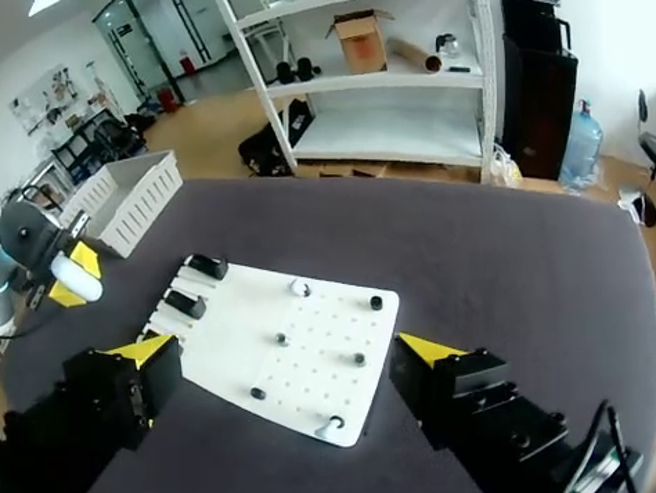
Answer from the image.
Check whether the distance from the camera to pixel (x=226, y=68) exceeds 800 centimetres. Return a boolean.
False
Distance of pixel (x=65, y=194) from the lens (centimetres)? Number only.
244
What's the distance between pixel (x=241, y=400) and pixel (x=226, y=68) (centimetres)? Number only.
444
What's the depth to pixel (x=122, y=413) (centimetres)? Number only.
5
